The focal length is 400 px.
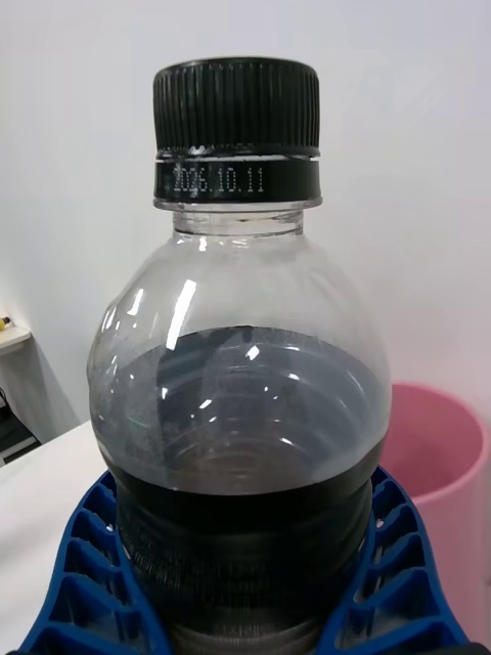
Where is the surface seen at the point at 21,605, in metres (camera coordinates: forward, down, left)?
(0.504, 0.348, 0.278)

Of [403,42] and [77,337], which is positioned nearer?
[403,42]

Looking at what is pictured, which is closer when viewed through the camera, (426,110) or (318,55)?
(426,110)

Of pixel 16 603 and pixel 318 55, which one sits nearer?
pixel 318 55

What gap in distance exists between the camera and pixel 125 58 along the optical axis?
0.512 metres

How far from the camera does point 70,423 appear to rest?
151.9 cm

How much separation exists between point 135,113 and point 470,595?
0.622 meters

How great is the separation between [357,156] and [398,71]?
0.065 m

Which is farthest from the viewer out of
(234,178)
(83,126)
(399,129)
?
(83,126)

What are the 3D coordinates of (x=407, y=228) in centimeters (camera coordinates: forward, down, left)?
(32.8, -8.4, -13.6)

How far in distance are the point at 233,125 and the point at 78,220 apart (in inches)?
32.27

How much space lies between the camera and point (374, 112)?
1.026ft

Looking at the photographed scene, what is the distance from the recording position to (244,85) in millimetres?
66

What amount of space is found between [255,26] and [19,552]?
0.737m

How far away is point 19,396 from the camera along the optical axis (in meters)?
2.087

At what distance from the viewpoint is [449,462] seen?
34.3cm

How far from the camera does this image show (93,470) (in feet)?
2.488

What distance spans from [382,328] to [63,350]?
3.528 ft

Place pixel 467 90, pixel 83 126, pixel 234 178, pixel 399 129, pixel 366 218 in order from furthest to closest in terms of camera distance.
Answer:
1. pixel 83 126
2. pixel 366 218
3. pixel 399 129
4. pixel 467 90
5. pixel 234 178

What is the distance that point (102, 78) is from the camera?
564mm

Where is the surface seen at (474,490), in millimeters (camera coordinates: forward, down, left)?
(253, 102, -148)

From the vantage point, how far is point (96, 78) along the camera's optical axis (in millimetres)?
573

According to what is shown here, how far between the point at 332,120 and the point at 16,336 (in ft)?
4.922
